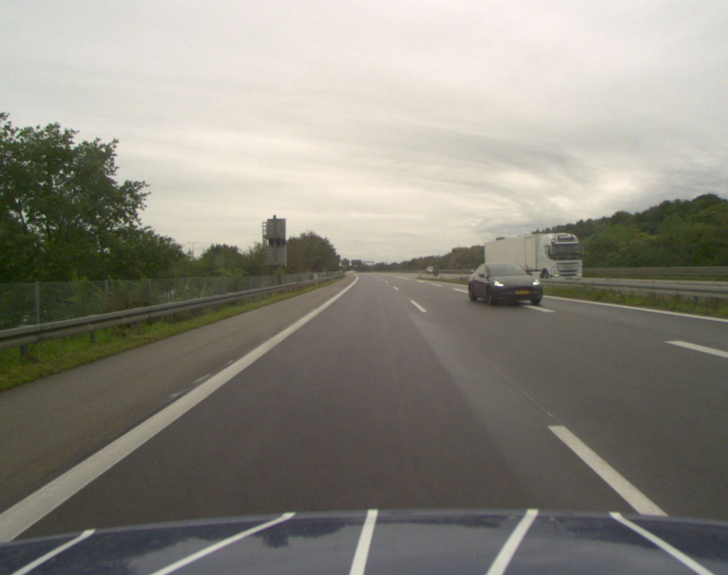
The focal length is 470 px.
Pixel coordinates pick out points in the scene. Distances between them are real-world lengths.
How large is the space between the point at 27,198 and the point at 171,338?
1599cm

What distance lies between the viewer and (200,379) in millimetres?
7616

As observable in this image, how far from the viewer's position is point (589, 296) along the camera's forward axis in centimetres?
1874

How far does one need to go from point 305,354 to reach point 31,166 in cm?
2202

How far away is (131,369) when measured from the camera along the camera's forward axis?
28.5ft

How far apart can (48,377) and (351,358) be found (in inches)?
197

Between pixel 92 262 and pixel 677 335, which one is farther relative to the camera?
pixel 92 262

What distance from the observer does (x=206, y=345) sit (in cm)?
1110

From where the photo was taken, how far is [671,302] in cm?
1439

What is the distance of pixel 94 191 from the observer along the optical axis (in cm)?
2472

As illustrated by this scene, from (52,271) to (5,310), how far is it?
4.67 meters

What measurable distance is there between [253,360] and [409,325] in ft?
18.5

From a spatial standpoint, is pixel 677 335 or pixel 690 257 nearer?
pixel 677 335

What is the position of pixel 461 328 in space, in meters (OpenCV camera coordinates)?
(2.54, 1.07, 12.27)

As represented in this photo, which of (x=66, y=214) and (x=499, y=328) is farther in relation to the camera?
(x=66, y=214)

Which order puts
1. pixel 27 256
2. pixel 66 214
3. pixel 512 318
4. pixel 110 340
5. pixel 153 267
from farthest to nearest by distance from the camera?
pixel 153 267 > pixel 66 214 > pixel 27 256 > pixel 512 318 > pixel 110 340

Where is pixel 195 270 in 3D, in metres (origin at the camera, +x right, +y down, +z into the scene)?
(-27.73, -2.92, 78.42)

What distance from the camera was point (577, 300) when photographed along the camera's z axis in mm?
19539

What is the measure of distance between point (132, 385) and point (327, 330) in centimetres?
614

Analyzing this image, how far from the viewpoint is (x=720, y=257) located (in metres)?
34.4

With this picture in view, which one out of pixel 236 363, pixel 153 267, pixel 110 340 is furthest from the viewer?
pixel 153 267

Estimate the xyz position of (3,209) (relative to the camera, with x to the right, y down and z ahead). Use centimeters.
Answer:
(-1605, -348, 2135)

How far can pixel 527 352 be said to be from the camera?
8720mm
